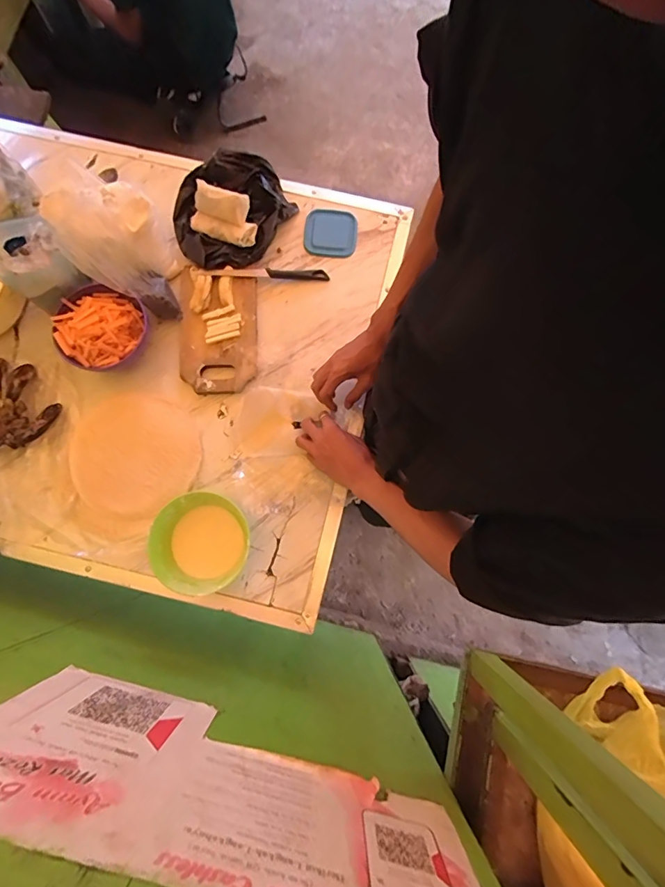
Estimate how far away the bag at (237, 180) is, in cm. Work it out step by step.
Endpoints: (173, 210), (298, 210)
Real size ≈ 22.8 cm
Size in the image = 298 - 173 = 125 px
Focal length ≈ 440 px
Depth = focal length · real size / size in the image = 440 · 22.8 / 125 = 80.3 cm
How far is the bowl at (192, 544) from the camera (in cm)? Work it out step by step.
Endpoints: (198, 491), (198, 596)
Real size ≈ 16.6 cm
Size in the image = 596 - 491 = 105 px
Depth = focal length · real size / size in the image = 440 · 16.6 / 105 = 69.6 cm
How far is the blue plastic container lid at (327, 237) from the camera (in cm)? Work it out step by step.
Endpoints: (303, 234), (357, 234)
Real size ≈ 10.3 cm
Size in the image = 357 - 303 = 54 px
Depth = focal length · real size / size in the image = 440 · 10.3 / 54 = 83.9 cm
